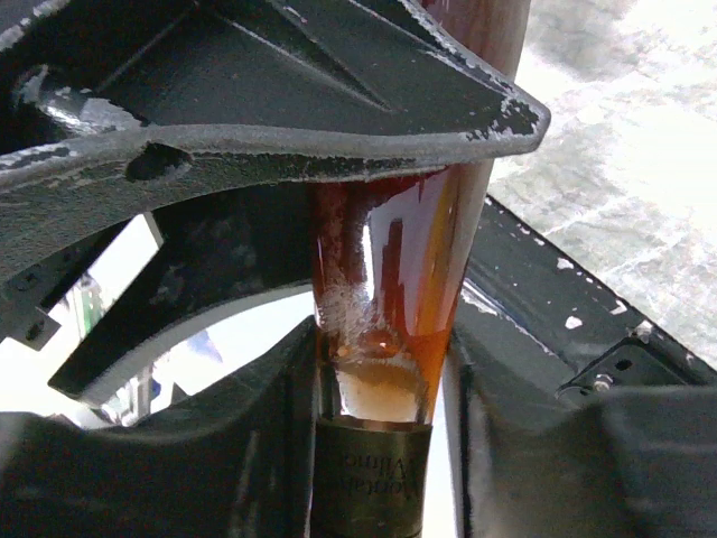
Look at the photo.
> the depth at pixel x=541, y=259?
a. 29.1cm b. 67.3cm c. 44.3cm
a
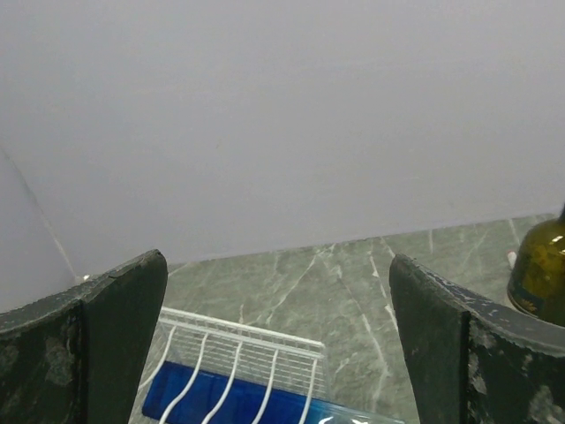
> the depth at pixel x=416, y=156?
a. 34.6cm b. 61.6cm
b
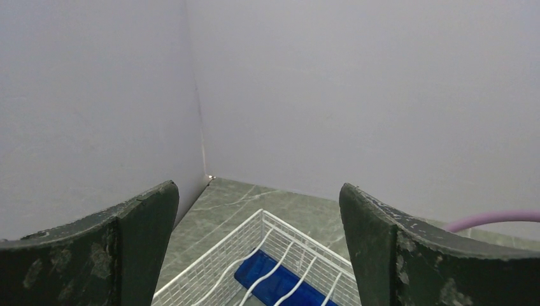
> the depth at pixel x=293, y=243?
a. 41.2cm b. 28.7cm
a
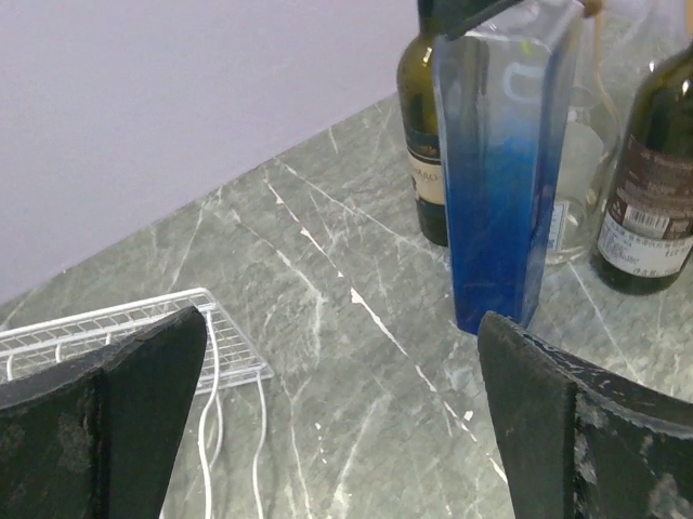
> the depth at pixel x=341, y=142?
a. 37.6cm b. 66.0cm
b
